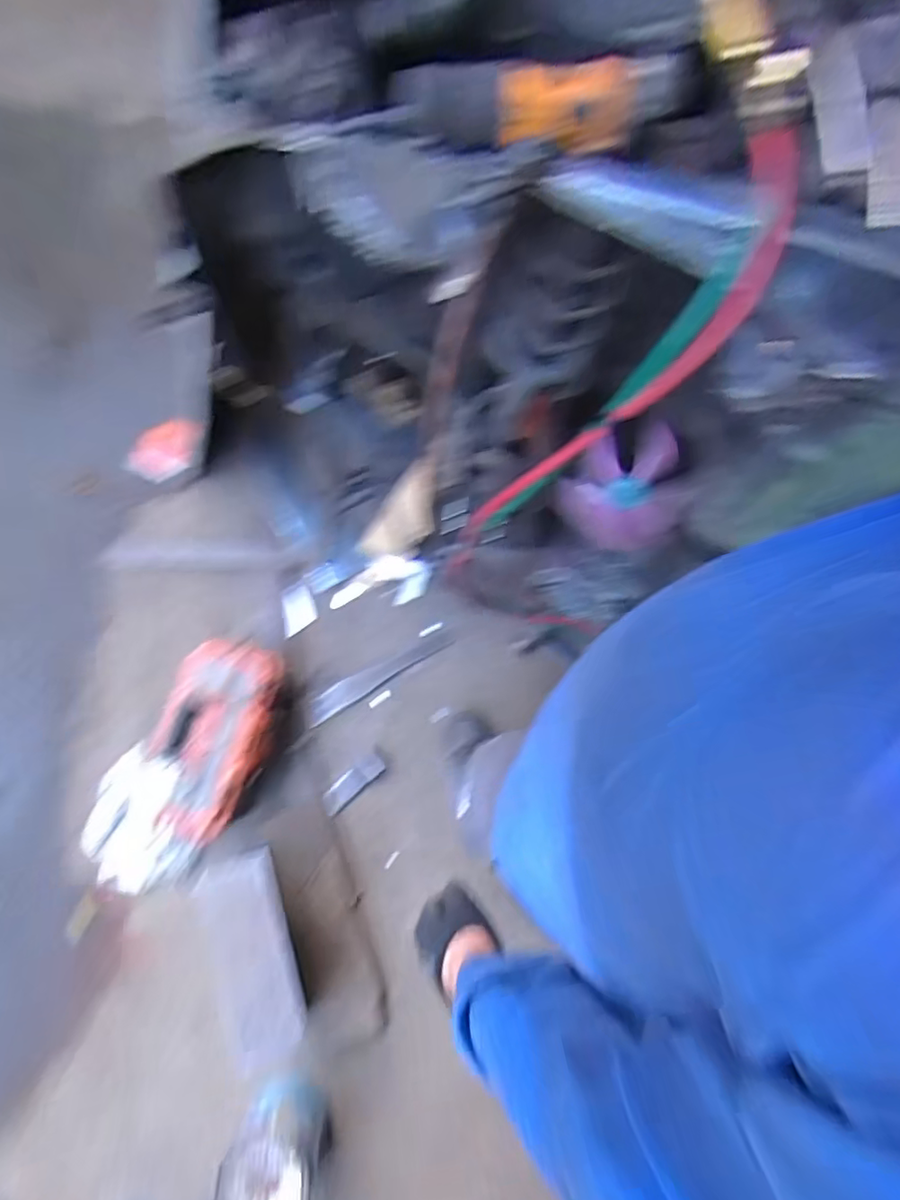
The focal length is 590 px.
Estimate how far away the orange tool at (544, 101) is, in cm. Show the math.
Edges: (390, 99), (699, 83)
Physical size across the line of sight ≈ 29.9 cm
Size in pixels = √((699 - 390)² + (99 - 83)²) = 309 px
Distance = focal length × physical size / size in pixels = 590 × 29.9 / 309 = 57.1 cm
